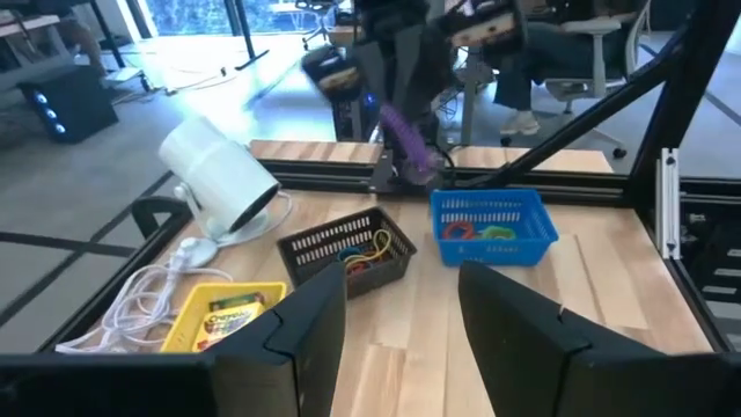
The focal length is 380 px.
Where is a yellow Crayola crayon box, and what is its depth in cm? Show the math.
Pixel: (225, 320)
Endpoints: (195, 337), (254, 302)
Size in pixels = √((254 − 195)² + (337 − 302)²) = 69 px
Physical size ≈ 7.2 cm
Distance from the camera = focal length × physical size / size in pixels = 380 × 7.2 / 69 = 39.7 cm
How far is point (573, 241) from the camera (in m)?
0.537
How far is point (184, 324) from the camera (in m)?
0.410
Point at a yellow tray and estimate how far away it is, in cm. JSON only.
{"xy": [206, 293], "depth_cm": 44.2}
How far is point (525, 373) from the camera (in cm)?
7.1
